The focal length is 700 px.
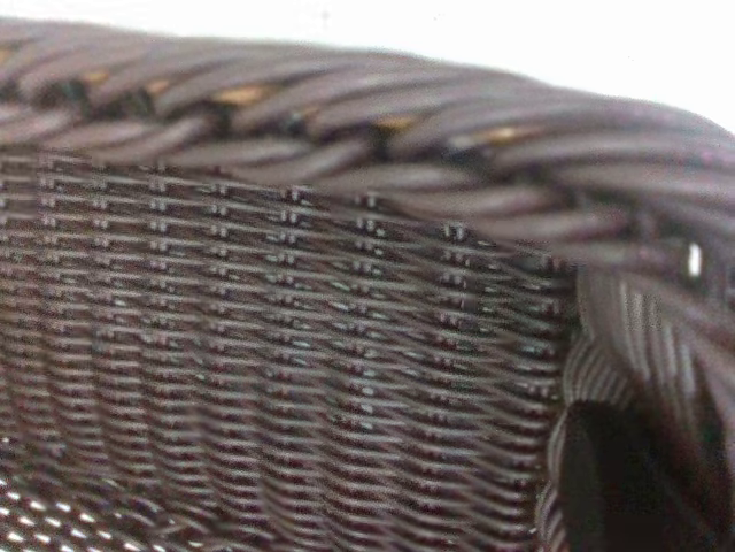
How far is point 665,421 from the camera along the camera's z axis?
0.12 metres

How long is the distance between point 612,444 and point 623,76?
9.3cm

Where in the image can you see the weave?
(288, 346)

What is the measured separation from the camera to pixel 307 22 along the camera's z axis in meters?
0.19

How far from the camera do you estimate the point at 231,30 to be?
198mm

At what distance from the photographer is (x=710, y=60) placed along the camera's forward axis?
0.15 m

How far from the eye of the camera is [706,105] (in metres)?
0.16

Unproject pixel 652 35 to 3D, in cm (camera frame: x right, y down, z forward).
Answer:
(6.5, -5.5, 15.8)

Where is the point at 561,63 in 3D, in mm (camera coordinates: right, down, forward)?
(47, -52, 167)

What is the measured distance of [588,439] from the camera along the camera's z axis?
110 millimetres

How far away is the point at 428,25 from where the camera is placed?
0.579 feet

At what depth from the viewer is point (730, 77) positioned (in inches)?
6.05
